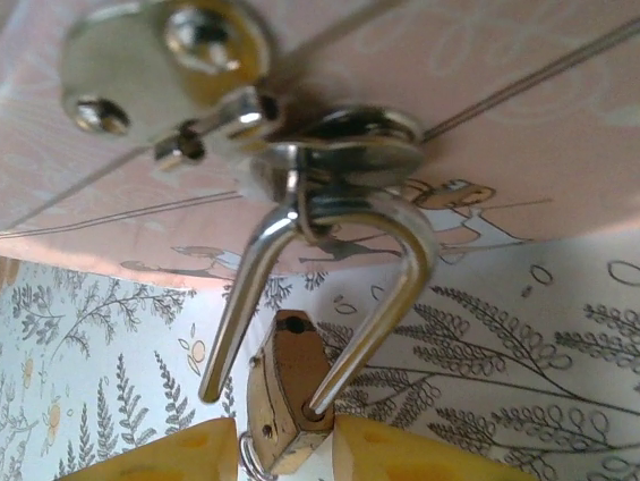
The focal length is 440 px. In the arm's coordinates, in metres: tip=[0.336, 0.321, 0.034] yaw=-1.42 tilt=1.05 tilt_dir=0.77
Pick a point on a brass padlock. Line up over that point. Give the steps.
Brass padlock: at (286, 391)
Going straight down, the gripper lands at: (286, 440)
Error right in the picture ≈ 0.004 m
Error up in the picture ≈ 0.009 m
Picture right, in the arm's axes = (cos(yaw), sin(yaw)) = (cos(-1.42), sin(-1.42)) = (0.150, -0.989)
Picture up, in the arm's axes = (-sin(yaw), cos(yaw)) = (0.989, 0.150)
Move = error right · picture right + error up · picture up = 0.004 · (0.150, -0.989) + 0.009 · (0.989, 0.150) = (0.010, -0.003) m
Goal = tip + move = (0.336, 0.321) + (0.010, -0.003) = (0.346, 0.318) m
Length of the move = √(0.010² + (-0.003)²) = 0.010 m
Lined up to begin with (within 0.02 m)? 0.010 < 0.02, so yes
